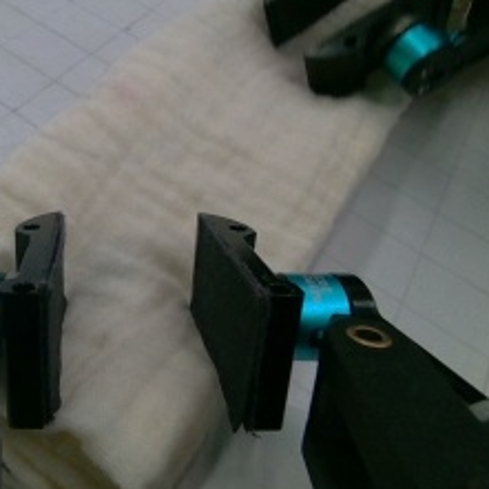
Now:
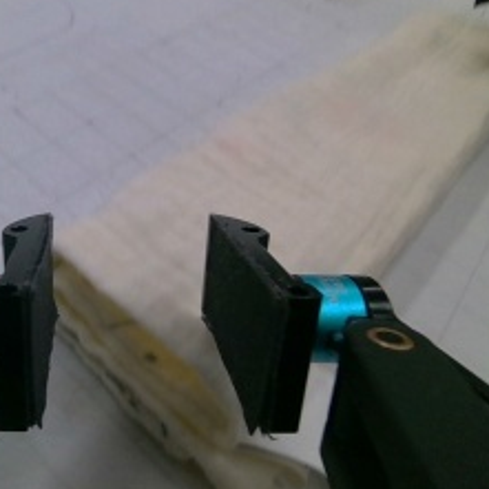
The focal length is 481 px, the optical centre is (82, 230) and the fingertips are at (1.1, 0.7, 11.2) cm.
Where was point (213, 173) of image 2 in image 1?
[115, 135]
